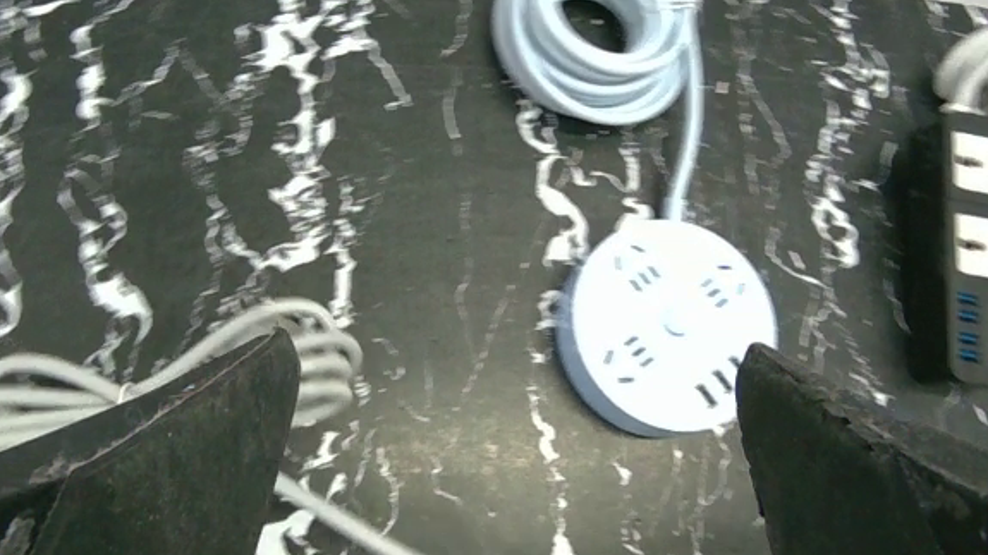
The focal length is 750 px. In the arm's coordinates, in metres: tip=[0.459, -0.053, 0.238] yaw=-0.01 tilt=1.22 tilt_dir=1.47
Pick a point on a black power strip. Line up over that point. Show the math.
Black power strip: at (957, 201)
Spot straight below the gripper: (403, 450)
Error right in the image ≈ 0.299 m
Error up in the image ≈ 0.139 m
Image right, in the arm's axes = (cos(yaw), sin(yaw)) = (cos(-0.01), sin(-0.01)) = (1.000, -0.010)
Image up, in the arm's axes = (-sin(yaw), cos(yaw)) = (0.010, 1.000)
Move = error right × image right + error up × image up = 0.299 × (1.000, -0.010) + 0.139 × (0.010, 1.000) = (0.300, 0.136) m
Target = tip + move = (0.459, -0.053) + (0.300, 0.136) = (0.759, 0.083) m
Distance to move = √(0.300² + 0.136²) = 0.329 m
Lined up already (within 0.02 m)? 0.329 ≥ 0.02, so no
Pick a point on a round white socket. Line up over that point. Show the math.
Round white socket: at (665, 317)
Spot straight below the gripper: (403, 450)
Error right in the image ≈ 0.122 m
Error up in the image ≈ 0.065 m
Image right, in the arm's axes = (cos(yaw), sin(yaw)) = (cos(-0.01), sin(-0.01)) = (1.000, -0.010)
Image up, in the arm's axes = (-sin(yaw), cos(yaw)) = (0.010, 1.000)
Move = error right × image right + error up × image up = 0.122 × (1.000, -0.010) + 0.065 × (0.010, 1.000) = (0.123, 0.064) m
Target = tip + move = (0.459, -0.053) + (0.123, 0.064) = (0.582, 0.011) m
Distance to move = √(0.123² + 0.064²) = 0.139 m
Lined up already (within 0.02 m)? 0.139 ≥ 0.02, so no
